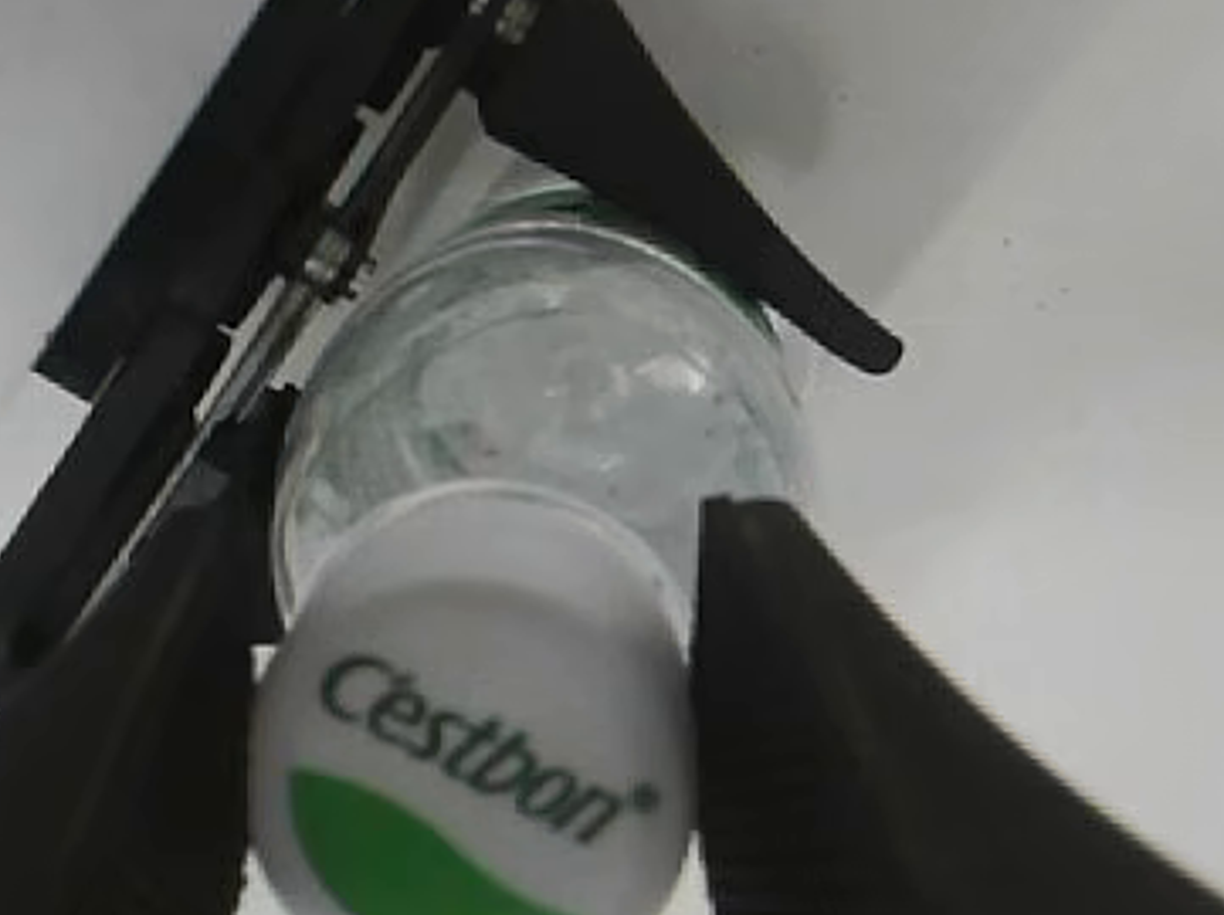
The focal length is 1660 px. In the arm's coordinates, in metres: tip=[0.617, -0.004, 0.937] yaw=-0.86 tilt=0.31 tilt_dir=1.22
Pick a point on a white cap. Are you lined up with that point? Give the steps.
White cap: pixel (472, 811)
Going straight down, the gripper lands at: (481, 628)
Error right in the picture: about 0.003 m
Error up in the picture: about -0.003 m
Picture right, in the arm's axes = (cos(yaw), sin(yaw)) = (cos(-0.86), sin(-0.86)) = (0.652, -0.758)
Picture up, in the arm's axes = (-sin(yaw), cos(yaw)) = (0.758, 0.652)
Move = error right * picture right + error up * picture up = 0.003 * (0.652, -0.758) + (-0.003) * (0.758, 0.652) = (0.000, -0.004) m
New position = tip + move = (0.617, -0.004) + (0.000, -0.004) = (0.617, -0.008) m
Distance to move = sqrt(0.000^2 + (-0.004)^2) = 0.004 m
Lined up (within 0.02 m)? 0.004 < 0.02, so yes
